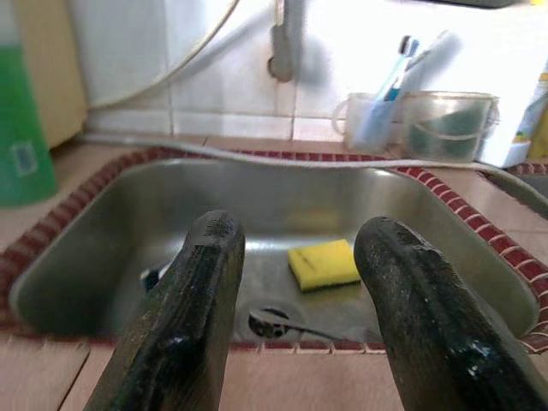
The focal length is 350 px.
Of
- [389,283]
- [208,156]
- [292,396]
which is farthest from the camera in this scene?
[208,156]

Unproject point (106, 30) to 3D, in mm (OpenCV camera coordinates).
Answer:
(-239, -244, 477)

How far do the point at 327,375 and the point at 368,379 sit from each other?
0.021 m

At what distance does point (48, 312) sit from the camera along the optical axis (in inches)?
10.32

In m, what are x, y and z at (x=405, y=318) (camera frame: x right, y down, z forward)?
(0.027, 0.024, 0.071)

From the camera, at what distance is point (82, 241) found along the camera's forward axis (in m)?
0.330

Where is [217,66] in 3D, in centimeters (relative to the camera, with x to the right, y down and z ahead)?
(-8.8, -20.5, 50.6)

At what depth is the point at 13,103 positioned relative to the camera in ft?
0.935

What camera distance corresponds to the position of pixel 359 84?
0.529 m

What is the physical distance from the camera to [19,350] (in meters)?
0.179

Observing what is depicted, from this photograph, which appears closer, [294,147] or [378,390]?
[378,390]

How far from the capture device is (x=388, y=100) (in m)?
0.478

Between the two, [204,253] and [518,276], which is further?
[518,276]

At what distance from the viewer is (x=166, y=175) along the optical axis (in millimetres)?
473

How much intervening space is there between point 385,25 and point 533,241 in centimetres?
35.5

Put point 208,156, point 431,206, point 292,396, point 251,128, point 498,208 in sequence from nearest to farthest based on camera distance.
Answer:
point 292,396 < point 498,208 < point 431,206 < point 208,156 < point 251,128

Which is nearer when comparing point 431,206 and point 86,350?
point 86,350

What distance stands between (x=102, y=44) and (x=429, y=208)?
500 millimetres

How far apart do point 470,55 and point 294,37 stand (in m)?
0.270

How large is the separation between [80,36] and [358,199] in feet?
1.506

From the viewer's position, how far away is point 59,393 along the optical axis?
16.0cm

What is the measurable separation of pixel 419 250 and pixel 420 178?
41.7 centimetres

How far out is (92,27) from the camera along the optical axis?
47.5 centimetres
